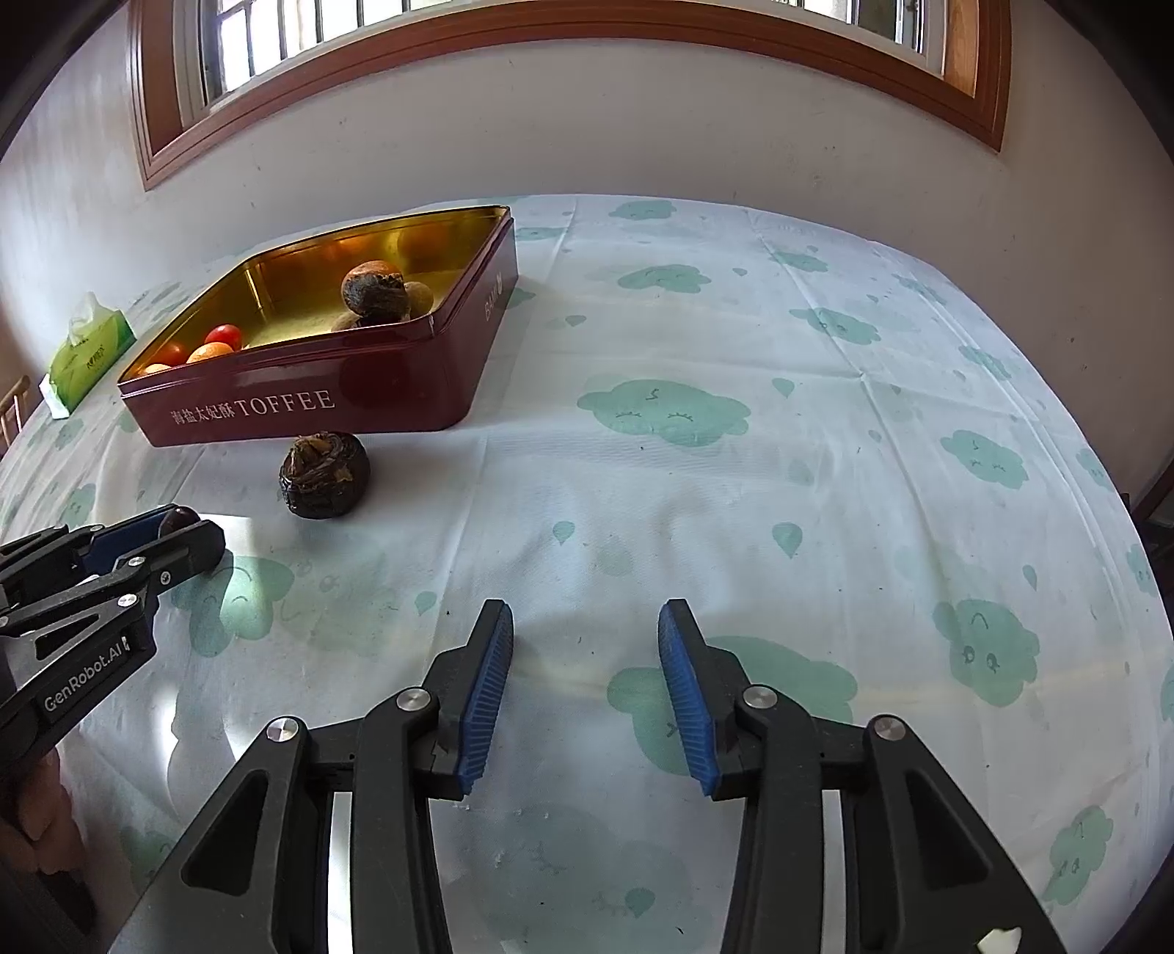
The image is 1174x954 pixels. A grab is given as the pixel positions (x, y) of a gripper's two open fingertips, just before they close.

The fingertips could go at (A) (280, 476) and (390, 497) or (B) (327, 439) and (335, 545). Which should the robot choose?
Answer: A

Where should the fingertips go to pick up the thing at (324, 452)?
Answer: [[275, 487], [393, 484]]

